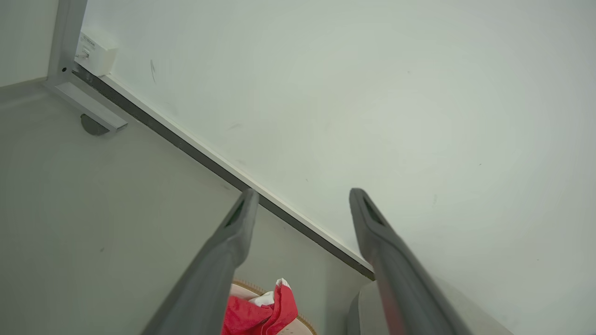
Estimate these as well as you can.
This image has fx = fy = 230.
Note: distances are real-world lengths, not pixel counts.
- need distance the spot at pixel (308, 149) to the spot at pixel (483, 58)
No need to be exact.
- 49 cm
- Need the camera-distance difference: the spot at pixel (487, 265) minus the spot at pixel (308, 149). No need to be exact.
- 17 cm
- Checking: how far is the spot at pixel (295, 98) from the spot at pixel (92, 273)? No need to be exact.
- 60 cm
